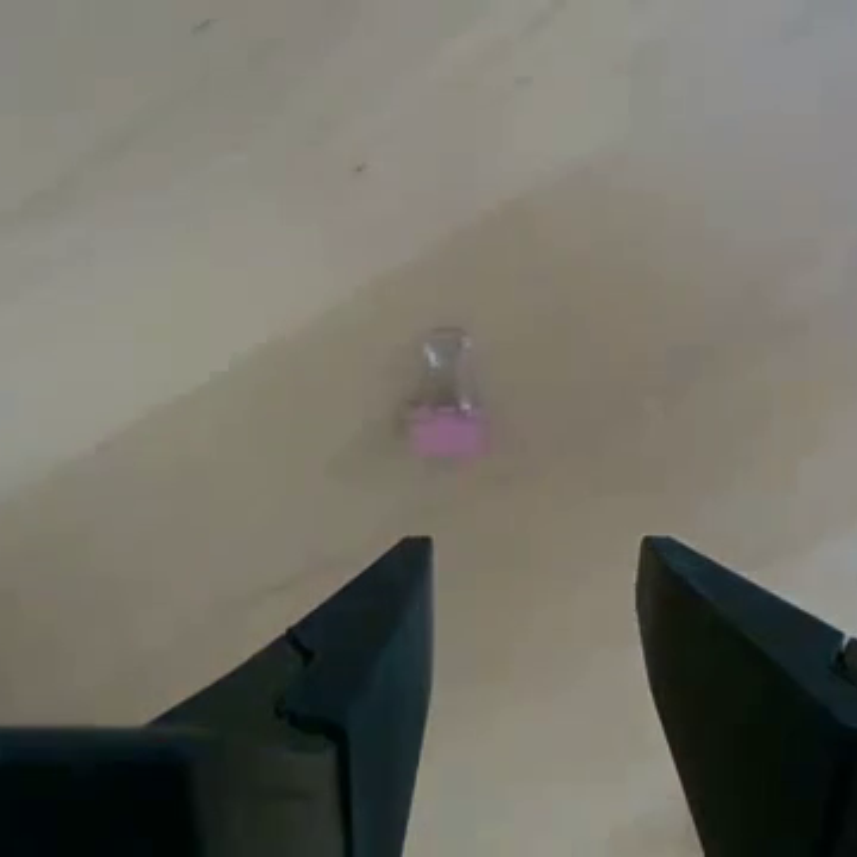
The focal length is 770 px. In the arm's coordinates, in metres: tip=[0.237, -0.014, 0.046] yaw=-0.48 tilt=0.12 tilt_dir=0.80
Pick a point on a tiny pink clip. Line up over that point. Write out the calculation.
Tiny pink clip: pixel (448, 417)
Spot straight below the gripper: (481, 454)
Offset right in the image ≈ -0.008 m
Offset up in the image ≈ 0.008 m
Image right, in the arm's axes = (cos(yaw), sin(yaw)) = (cos(-0.48), sin(-0.48)) = (0.887, -0.462)
Image up, in the arm's axes = (-sin(yaw), cos(yaw)) = (0.462, 0.887)
Move = offset right × image right + offset up × image up = -0.008 × (0.887, -0.462) + 0.008 × (0.462, 0.887) = (-0.003, 0.011) m
Goal = tip + move = (0.237, -0.014) + (-0.003, 0.011) = (0.234, -0.003) m
Length of the move = √((-0.003)² + 0.011²) = 0.011 m
Lined up before the move (within 0.02 m)? 0.011 < 0.02, so yes
